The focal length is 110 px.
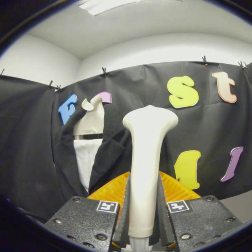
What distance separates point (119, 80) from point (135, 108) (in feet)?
1.02

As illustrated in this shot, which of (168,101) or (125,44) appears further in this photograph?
(125,44)

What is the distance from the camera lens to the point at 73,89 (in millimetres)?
938

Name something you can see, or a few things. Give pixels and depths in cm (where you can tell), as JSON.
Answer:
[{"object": "ceiling light", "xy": [103, 5]}, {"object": "cream-white garment steamer", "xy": [146, 154], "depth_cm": 12.5}, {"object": "black jacket", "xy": [107, 154], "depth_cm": 24.9}]

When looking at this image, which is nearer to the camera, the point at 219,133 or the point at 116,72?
the point at 219,133

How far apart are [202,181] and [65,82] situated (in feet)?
6.41

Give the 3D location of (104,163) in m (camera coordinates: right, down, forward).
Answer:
(-0.052, 0.097, 0.244)

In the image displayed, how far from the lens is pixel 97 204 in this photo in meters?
0.06

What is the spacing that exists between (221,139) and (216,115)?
0.557ft

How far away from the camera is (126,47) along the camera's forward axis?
1104 mm

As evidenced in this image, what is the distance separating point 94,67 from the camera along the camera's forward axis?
51.42 inches

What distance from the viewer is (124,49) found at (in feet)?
3.67

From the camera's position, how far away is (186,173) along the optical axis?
52.2 centimetres

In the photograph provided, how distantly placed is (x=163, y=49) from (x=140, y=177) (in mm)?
1212

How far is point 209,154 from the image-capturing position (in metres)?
0.49

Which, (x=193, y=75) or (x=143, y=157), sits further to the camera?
(x=193, y=75)

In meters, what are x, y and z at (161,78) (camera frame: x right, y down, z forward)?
(0.224, -0.367, 0.658)

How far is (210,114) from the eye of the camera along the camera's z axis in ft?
1.70
